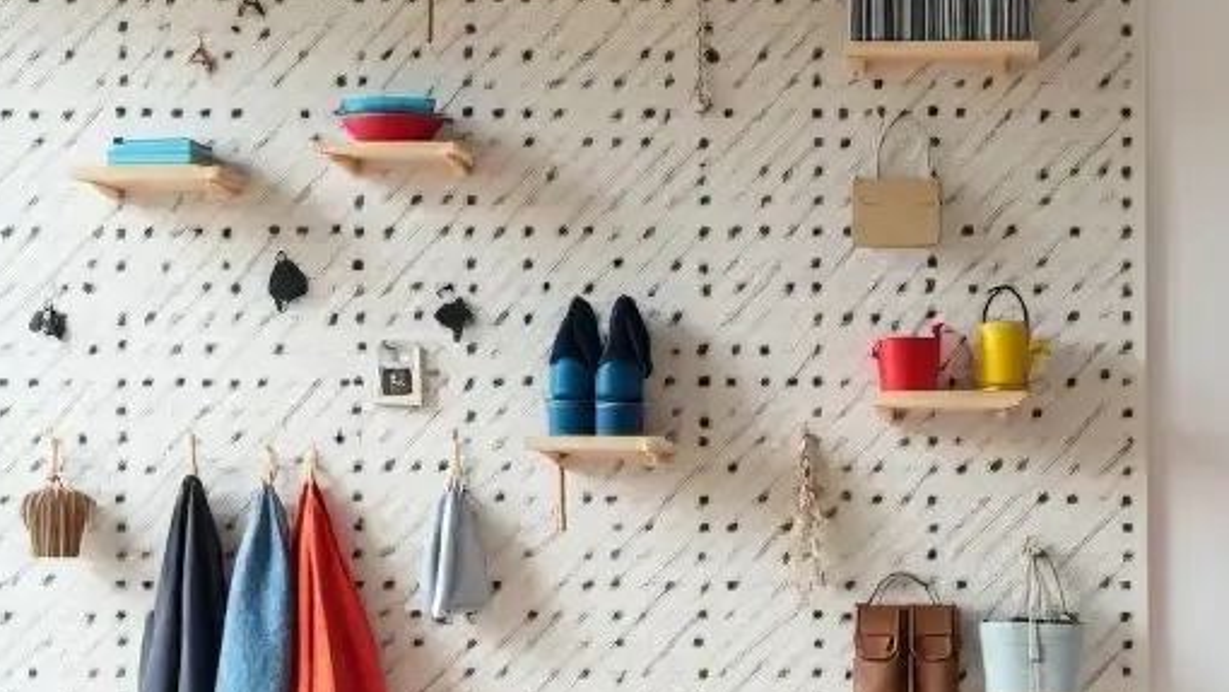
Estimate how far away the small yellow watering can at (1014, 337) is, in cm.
340.2
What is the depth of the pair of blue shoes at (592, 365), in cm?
344.3
